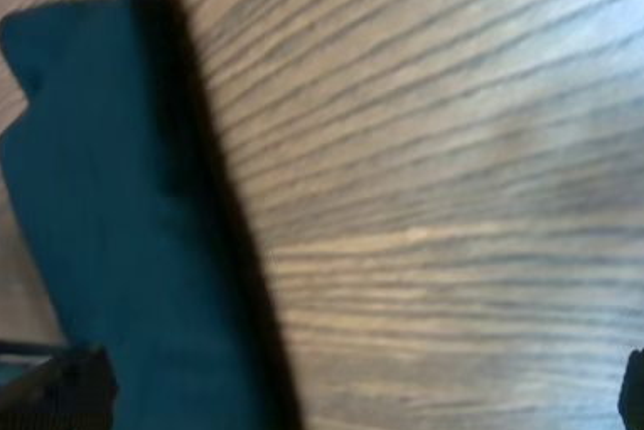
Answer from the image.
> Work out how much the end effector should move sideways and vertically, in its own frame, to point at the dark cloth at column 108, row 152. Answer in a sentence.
The sideways and vertical offset from the gripper's axis to the dark cloth at column 108, row 152 is 12.5 cm to the left and 2.8 cm down.
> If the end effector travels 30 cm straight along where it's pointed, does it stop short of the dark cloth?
Nope
